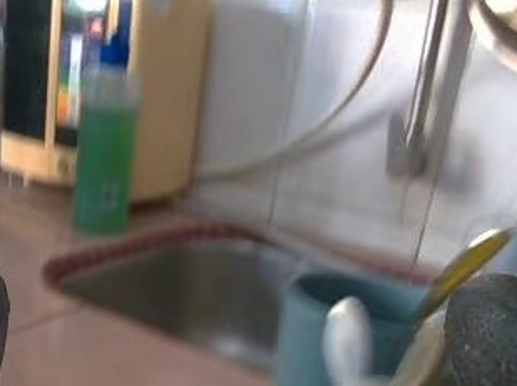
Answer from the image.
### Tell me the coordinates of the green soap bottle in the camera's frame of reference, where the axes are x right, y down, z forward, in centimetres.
[-5.8, -16.6, 67.3]

